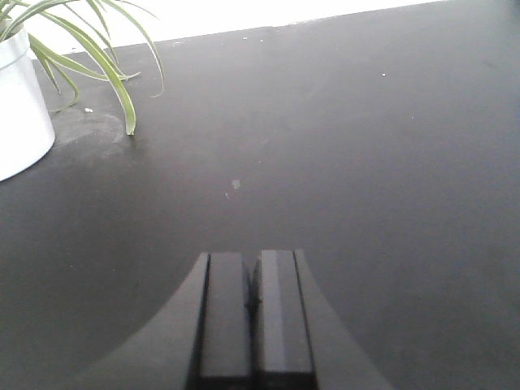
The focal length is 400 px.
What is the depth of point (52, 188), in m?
0.406
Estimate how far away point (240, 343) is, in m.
0.085
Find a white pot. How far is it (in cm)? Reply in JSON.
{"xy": [26, 126], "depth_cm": 43.2}
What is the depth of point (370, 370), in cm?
7.1
